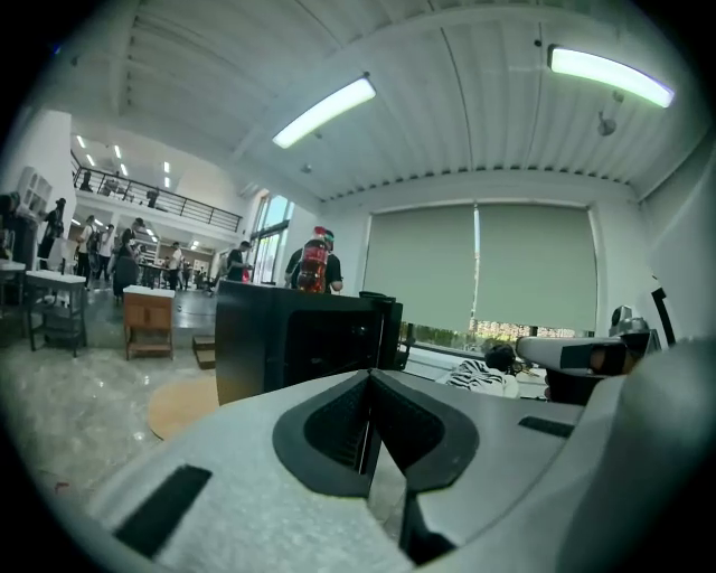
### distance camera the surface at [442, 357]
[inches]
About 76.8 in.

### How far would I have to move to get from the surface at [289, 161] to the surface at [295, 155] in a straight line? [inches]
About 8.1 in.

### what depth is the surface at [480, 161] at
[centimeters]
About 161.7 cm.

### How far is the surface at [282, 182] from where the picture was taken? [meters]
About 2.480 m.

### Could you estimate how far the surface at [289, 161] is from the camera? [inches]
About 82.3 in.

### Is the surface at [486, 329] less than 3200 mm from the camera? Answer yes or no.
Yes.

